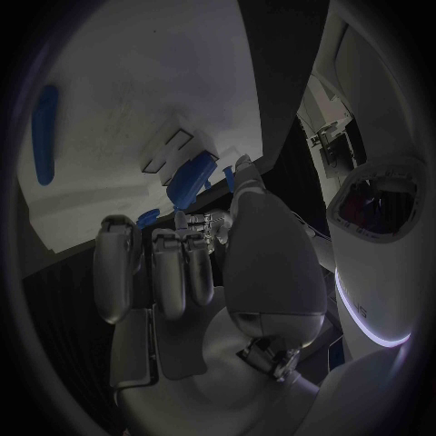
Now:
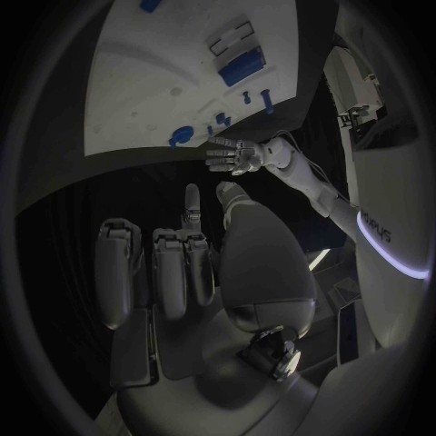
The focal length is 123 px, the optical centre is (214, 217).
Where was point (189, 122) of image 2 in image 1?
[152, 207]
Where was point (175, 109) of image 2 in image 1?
[132, 210]
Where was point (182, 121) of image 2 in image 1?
[144, 210]
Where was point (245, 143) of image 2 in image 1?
[213, 214]
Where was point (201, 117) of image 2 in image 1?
[163, 202]
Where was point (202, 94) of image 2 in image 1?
[156, 192]
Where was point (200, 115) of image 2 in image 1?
[162, 200]
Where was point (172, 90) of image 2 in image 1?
[120, 206]
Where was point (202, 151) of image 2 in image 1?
[174, 214]
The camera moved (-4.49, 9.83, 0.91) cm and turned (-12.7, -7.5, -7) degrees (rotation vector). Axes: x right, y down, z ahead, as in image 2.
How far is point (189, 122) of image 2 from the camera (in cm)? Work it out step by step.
Match in image 1: (152, 207)
Lens distortion: too large to triangulate
Estimated depth ≈ 27.3 cm
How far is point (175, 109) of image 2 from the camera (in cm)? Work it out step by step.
Match in image 1: (132, 210)
Lens distortion: too large to triangulate
Estimated depth ≈ 20.1 cm
